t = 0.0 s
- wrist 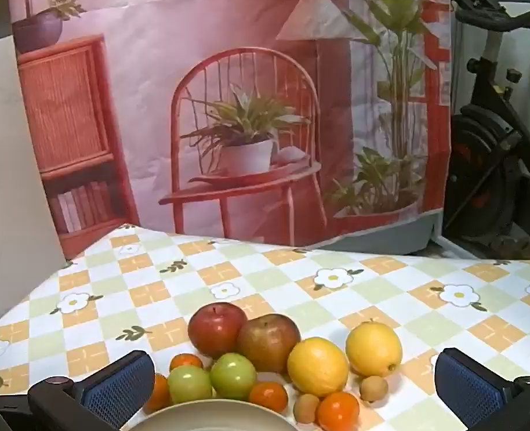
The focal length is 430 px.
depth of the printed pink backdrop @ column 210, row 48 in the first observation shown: 100.8 cm.
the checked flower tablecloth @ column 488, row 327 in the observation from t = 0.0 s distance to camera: 46.6 cm.
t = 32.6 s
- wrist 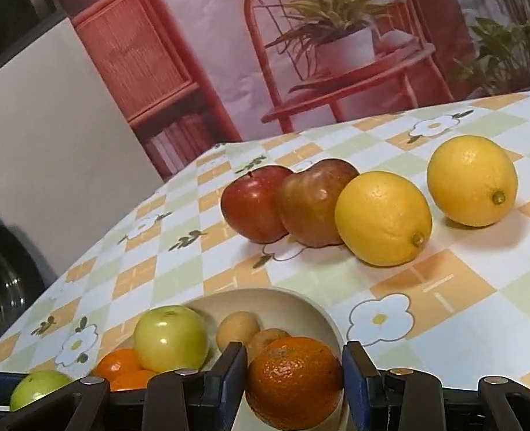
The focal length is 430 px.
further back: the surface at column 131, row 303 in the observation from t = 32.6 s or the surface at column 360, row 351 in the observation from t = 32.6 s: The surface at column 131, row 303 in the observation from t = 32.6 s.
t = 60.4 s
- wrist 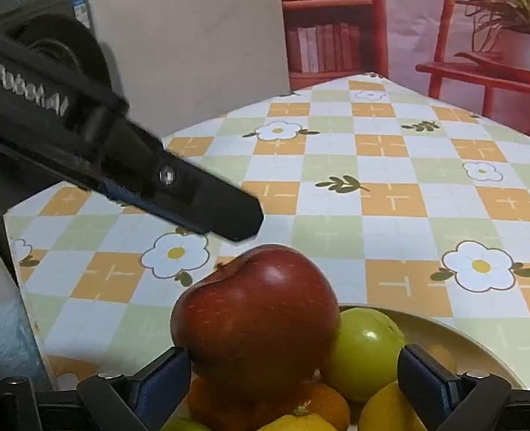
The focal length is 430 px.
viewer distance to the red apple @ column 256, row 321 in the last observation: 13.7 cm.
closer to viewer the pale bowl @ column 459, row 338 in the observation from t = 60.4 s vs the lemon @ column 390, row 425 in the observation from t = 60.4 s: The lemon.
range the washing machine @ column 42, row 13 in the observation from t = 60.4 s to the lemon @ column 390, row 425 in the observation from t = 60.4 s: 122.7 cm.
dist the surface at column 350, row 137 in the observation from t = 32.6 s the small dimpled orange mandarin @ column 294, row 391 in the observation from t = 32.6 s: 42.3 cm.
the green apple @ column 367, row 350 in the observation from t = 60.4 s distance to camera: 18.6 cm.
